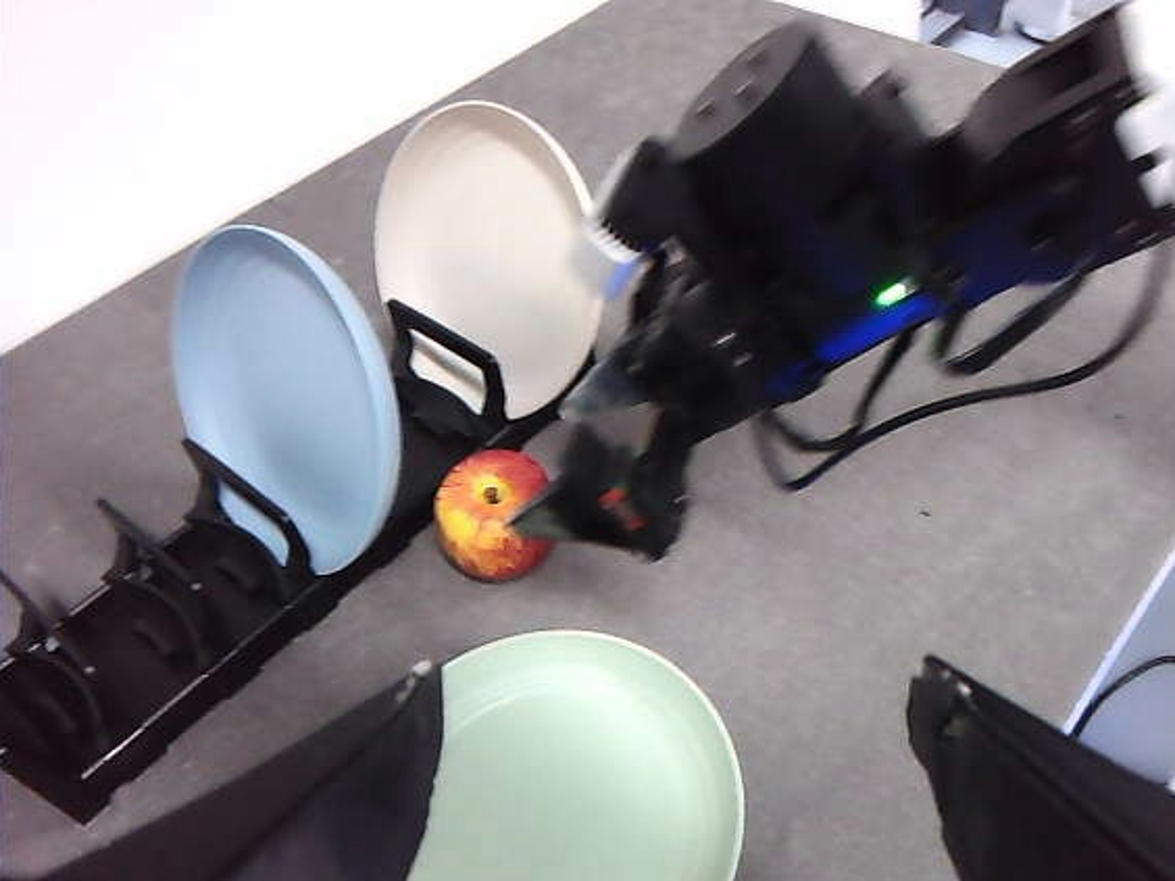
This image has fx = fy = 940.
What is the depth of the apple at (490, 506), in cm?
55.4
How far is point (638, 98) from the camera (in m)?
0.924
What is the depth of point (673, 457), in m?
0.393
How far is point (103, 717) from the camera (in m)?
0.515
